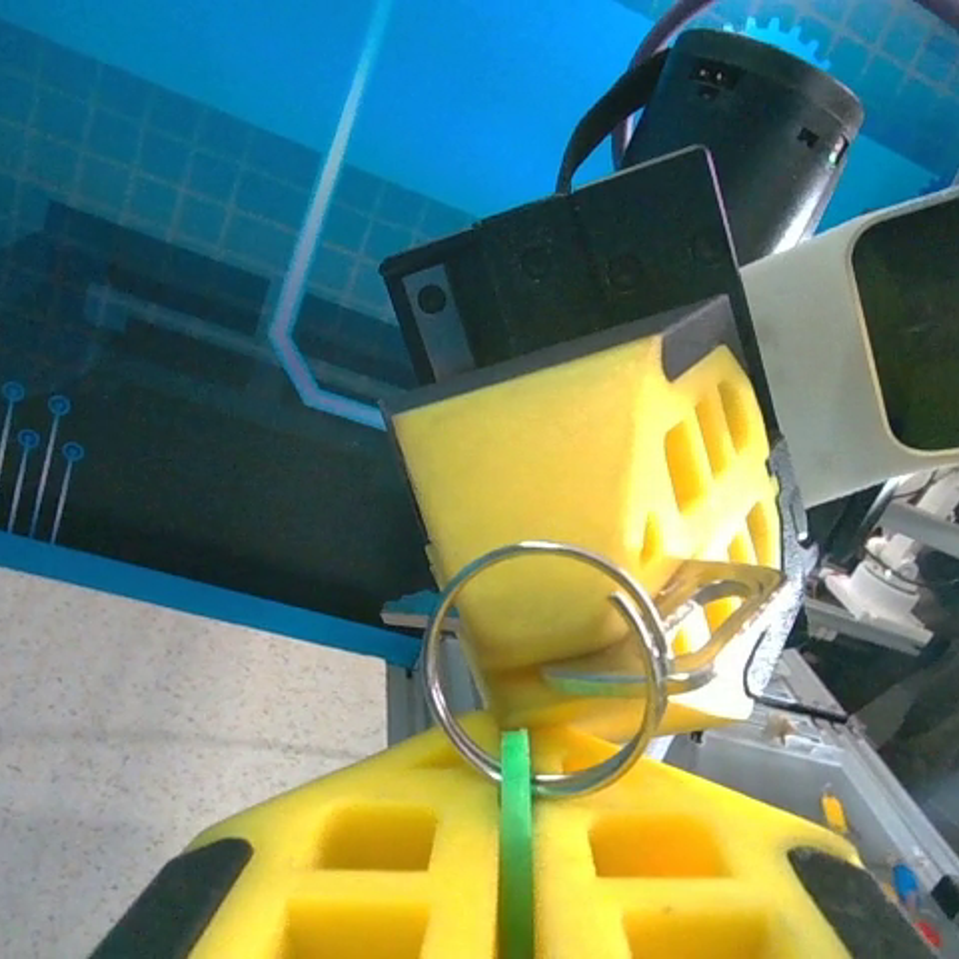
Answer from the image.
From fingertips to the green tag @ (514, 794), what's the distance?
about 2.6cm

